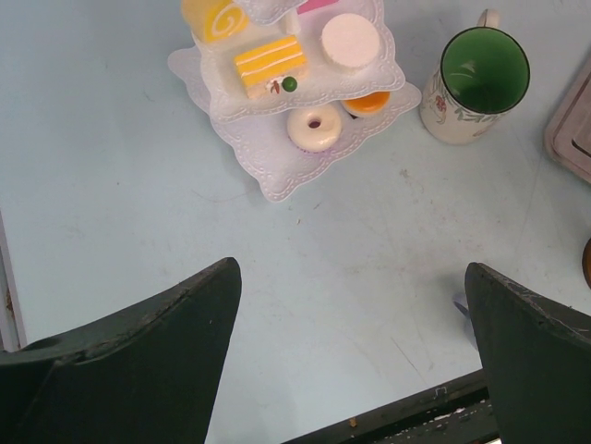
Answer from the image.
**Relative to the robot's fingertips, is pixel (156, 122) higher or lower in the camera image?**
In the camera image, pixel (156, 122) appears higher than the robot's fingertips.

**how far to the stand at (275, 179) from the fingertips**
About 371 millimetres from the stand at (275, 179).

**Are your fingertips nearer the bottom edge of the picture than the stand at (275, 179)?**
Yes.

